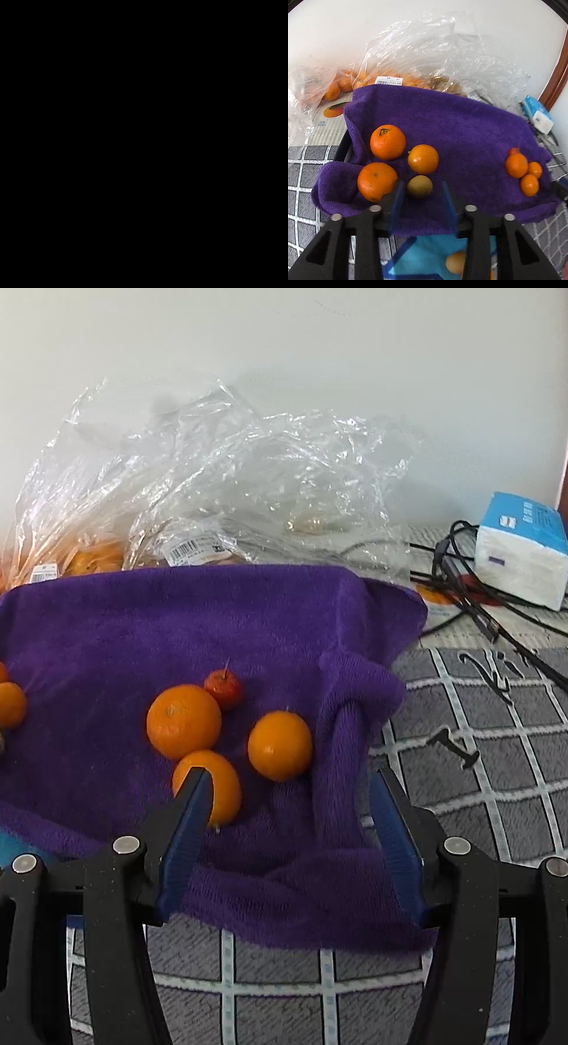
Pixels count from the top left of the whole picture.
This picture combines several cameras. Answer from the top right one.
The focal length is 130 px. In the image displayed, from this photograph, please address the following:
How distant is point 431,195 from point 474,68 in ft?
0.94

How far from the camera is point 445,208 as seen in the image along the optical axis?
0.426 ft

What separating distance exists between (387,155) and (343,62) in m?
0.30

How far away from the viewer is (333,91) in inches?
8.11

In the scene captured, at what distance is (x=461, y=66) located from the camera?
10.63 inches

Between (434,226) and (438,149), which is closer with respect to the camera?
(434,226)

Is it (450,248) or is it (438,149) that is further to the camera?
(438,149)

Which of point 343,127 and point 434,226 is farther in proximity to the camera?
point 343,127

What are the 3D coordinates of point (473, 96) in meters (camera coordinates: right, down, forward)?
(0.093, -0.089, 0.251)

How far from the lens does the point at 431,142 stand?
0.608ft

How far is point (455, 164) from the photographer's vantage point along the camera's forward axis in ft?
0.56

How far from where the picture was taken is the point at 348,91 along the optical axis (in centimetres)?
24.4

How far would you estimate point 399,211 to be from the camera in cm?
8.0

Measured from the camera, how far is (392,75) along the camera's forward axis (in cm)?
23.6

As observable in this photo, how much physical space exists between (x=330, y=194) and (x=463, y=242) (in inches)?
5.69

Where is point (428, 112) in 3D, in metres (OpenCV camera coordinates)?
(0.002, -0.048, 0.225)

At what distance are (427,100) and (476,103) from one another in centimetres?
9.3
